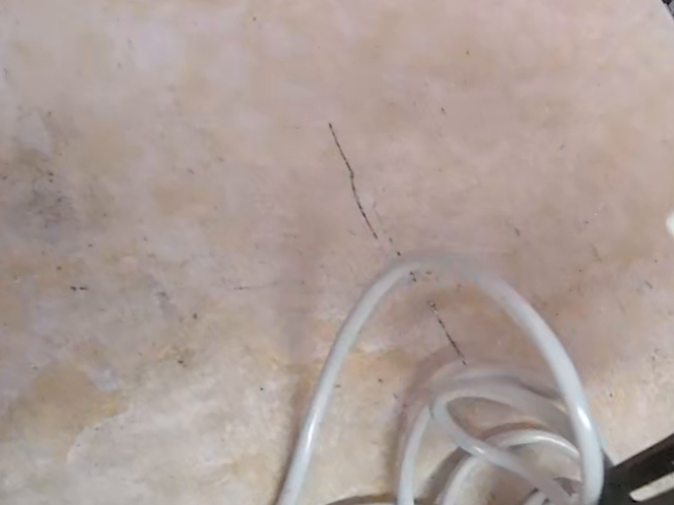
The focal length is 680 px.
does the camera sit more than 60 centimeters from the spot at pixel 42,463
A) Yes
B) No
B
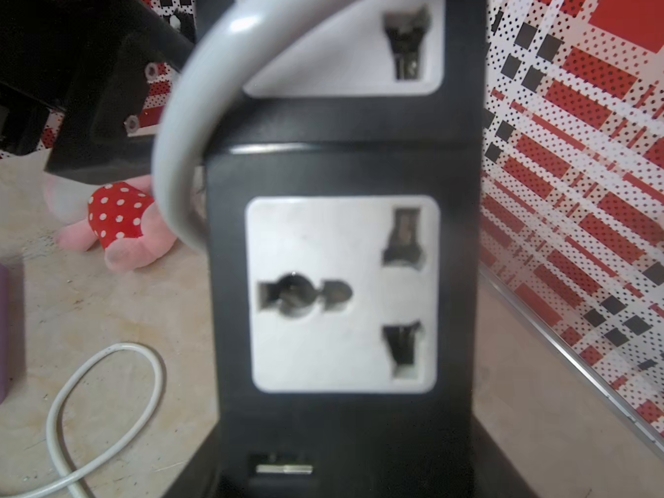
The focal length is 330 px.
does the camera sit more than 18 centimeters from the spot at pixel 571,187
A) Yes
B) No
A
